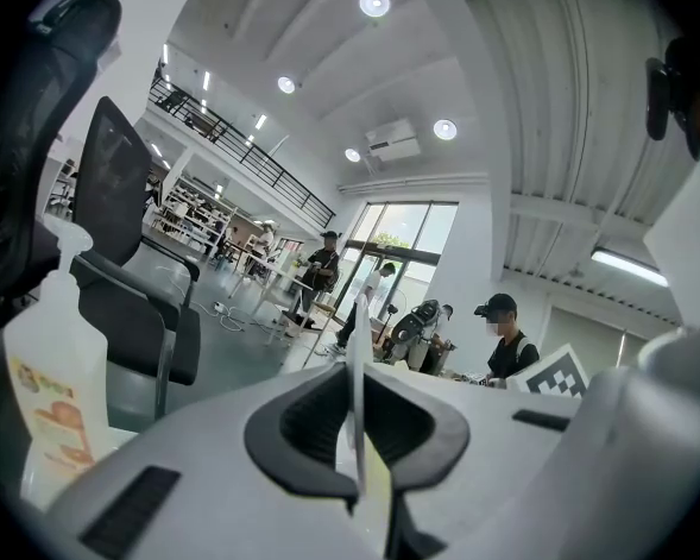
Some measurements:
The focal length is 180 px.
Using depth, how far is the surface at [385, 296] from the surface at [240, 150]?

It's about 5.66 m.

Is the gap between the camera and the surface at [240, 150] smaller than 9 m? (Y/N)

Y.

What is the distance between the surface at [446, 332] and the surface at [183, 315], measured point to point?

That's roughly 3.70 m.

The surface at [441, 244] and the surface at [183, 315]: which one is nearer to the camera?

It looks like the surface at [183, 315] is nearer.

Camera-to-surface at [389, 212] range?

Roughly 5.56 m.

